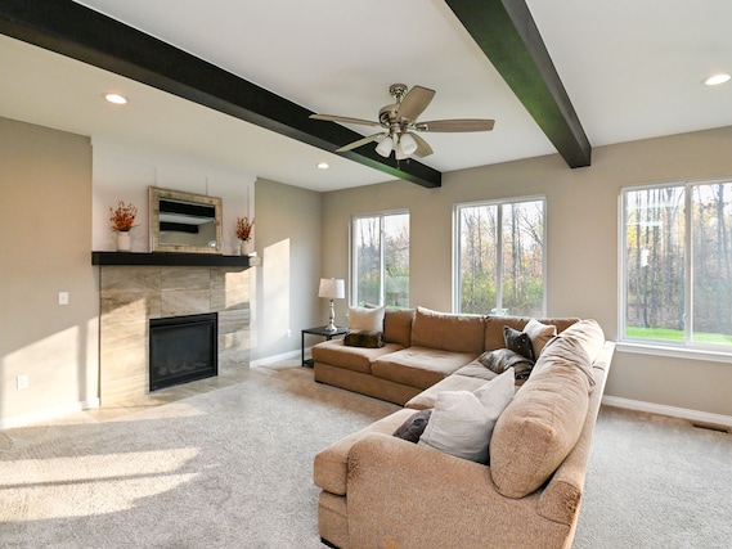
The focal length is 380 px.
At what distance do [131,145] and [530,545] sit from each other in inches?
186

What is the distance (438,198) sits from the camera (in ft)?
17.3

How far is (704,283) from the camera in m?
3.73

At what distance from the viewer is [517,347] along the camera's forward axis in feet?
11.7

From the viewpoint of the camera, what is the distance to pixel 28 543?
1934 millimetres

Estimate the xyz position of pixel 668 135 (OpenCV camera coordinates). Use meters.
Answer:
(2.97, -1.37, 3.79)

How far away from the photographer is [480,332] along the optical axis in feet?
13.7

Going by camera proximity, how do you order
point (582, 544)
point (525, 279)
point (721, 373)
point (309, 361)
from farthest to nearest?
point (309, 361) → point (525, 279) → point (721, 373) → point (582, 544)

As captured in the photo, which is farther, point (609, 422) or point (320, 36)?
point (609, 422)

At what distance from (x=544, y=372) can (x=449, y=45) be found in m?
1.93

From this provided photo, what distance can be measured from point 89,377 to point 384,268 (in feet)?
12.8

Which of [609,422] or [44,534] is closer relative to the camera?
[44,534]

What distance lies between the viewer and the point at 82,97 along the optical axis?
9.46 feet

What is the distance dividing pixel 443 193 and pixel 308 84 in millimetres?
2903

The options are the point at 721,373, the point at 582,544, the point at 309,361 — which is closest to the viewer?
the point at 582,544

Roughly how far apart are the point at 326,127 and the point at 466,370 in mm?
2500

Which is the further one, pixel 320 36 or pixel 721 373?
pixel 721 373

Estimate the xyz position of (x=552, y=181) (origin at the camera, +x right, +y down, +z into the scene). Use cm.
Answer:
(214, -106, 440)

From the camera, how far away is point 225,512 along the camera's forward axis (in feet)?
7.17

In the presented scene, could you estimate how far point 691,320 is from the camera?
3.78 m

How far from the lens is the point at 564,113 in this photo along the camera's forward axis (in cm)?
284

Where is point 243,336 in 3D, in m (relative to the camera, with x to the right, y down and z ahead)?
(-1.69, 0.85, 5.23)

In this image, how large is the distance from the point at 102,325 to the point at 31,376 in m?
0.69
